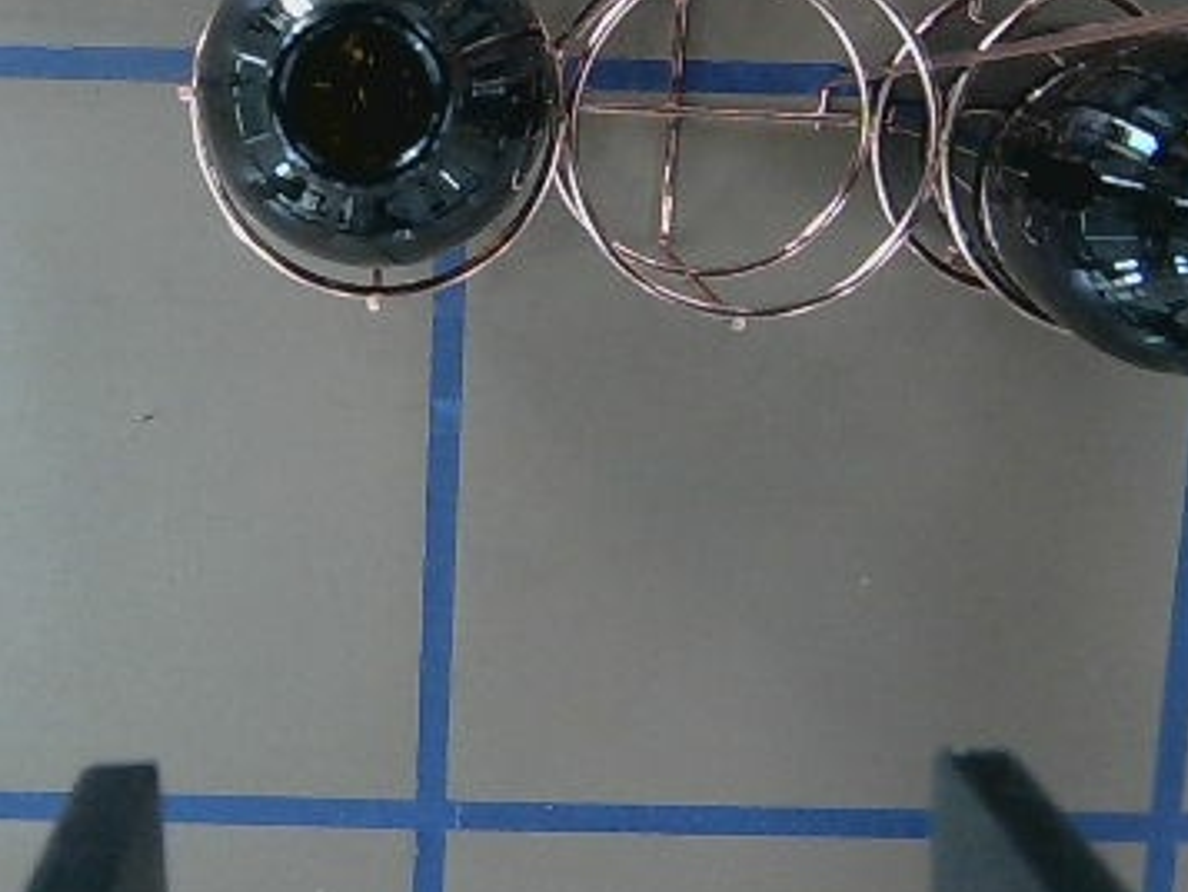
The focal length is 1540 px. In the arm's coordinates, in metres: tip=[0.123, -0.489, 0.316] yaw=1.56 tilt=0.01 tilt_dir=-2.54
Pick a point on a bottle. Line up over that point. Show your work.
Bottle: pixel (377, 78)
Going straight down, the gripper lands at: (474, 347)
Error right in the picture ≈ -0.018 m
Error up in the picture ≈ 0.078 m
Picture right, in the arm's axes = (cos(yaw), sin(yaw)) = (cos(1.56), sin(1.56)) = (0.011, 1.000)
Picture up, in the arm's axes = (-sin(yaw), cos(yaw)) = (-1.000, 0.011)
Move = error right · picture right + error up · picture up = -0.018 · (0.011, 1.000) + 0.078 · (-1.000, 0.011) = (-0.078, -0.017) m
New position = tip + move = (0.123, -0.489) + (-0.078, -0.017) = (0.045, -0.506) m
Length of the move = √((-0.078)² + (-0.017)²) = 0.080 m
Lined up already (within 0.02 m)? 0.080 ≥ 0.02, so no
